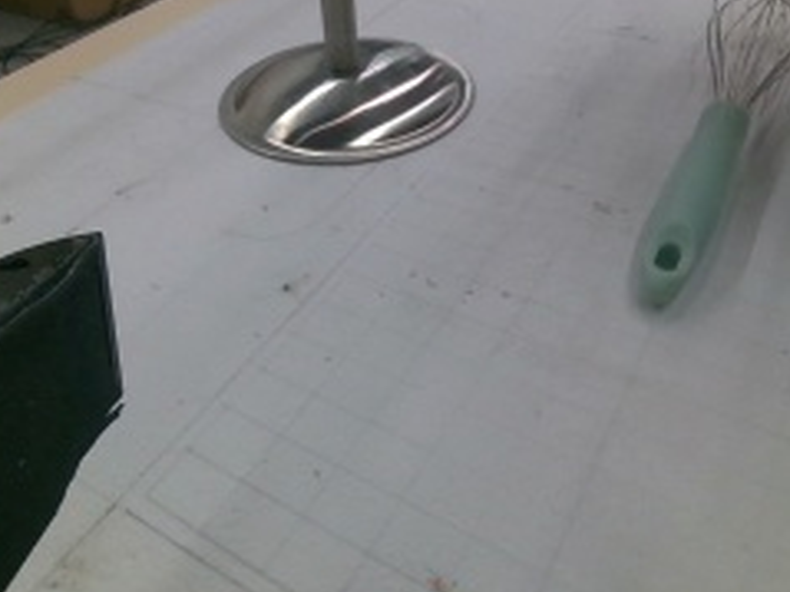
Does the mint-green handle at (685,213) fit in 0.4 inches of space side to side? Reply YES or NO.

NO

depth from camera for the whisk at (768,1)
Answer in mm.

504

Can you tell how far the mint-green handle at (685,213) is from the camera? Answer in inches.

11.3

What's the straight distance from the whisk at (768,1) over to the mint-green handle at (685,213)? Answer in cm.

30.5

